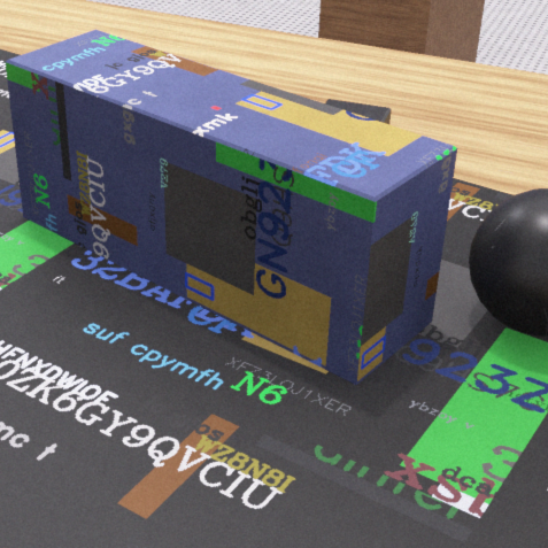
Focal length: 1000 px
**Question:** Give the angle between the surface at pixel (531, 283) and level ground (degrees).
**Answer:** Roughly 76 degrees.

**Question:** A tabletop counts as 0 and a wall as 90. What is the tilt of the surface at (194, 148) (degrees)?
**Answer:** Roughly 90 degrees.

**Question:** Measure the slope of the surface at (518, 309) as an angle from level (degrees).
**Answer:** Roughly 77 degrees.

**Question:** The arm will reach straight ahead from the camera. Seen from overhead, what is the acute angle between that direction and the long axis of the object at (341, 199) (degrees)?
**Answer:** Roughly 53 degrees.

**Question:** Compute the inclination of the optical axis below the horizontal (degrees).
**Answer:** Roughly 33 degrees.

